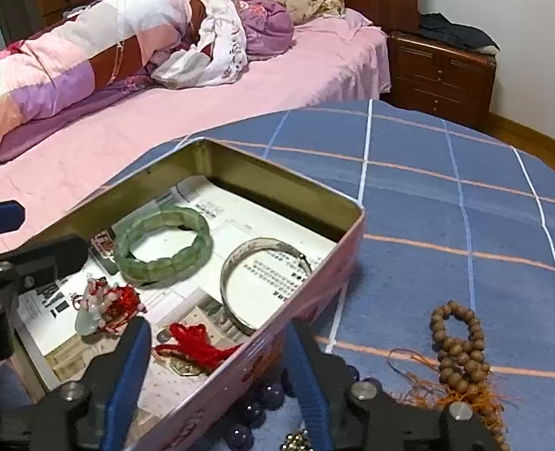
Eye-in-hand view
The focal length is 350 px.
How far does the camera sit from the blue checked tabletop near (x=475, y=203)? [m]
about 0.267 m
How far does the camera sit from the pink-walled rectangular metal tin near (x=223, y=405)? [m]
about 0.143 m
How far does the camera sit from point (x=238, y=139)? [m]
about 0.339 m
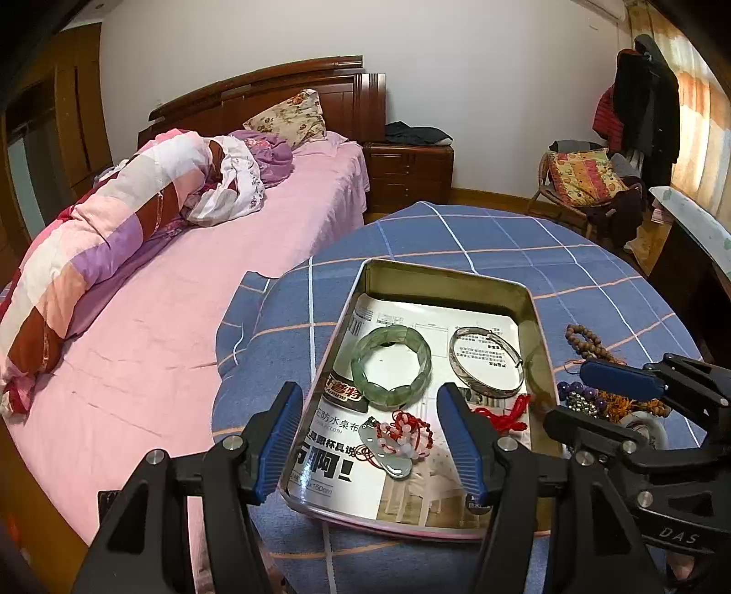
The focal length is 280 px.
How far does the camera sit from point (x=577, y=272)? [m]
about 0.307 m
How far does the camera sit from point (x=283, y=255)? [m]
about 0.610 m
How far does the camera sit from point (x=150, y=206)? [m]
about 0.559 m
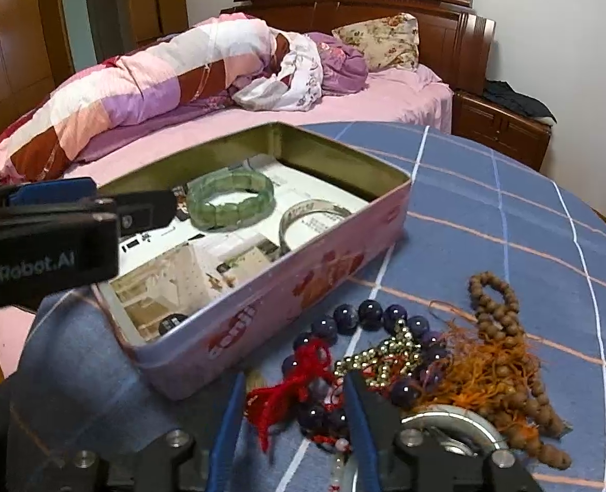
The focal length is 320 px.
How far does the camera sit from the red tassel near (x=294, y=392)? [m]
about 0.126 m
How far does the camera sit from the orange tassel near (x=481, y=373)? [m]
about 0.128 m
How far does the camera sit from point (x=264, y=177)? [m]
about 0.251 m
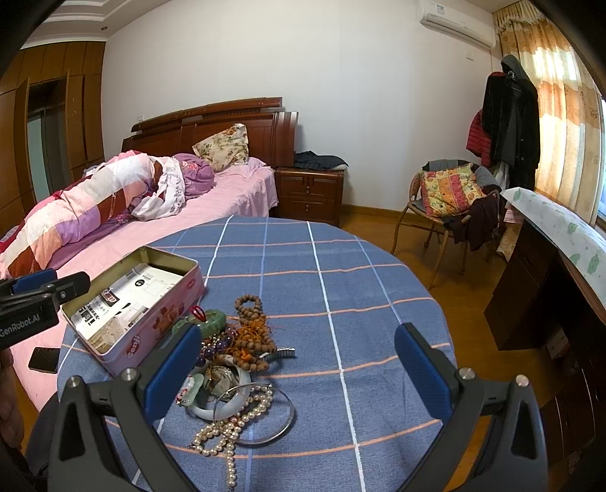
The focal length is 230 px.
How far does the camera sit from the bed near (x=235, y=189)? [m]
about 1.315 m
How far does the camera sit from point (x=188, y=148)? [m]
about 1.805 m
How far does the camera sit from point (x=267, y=365)? [m]
about 0.199 m
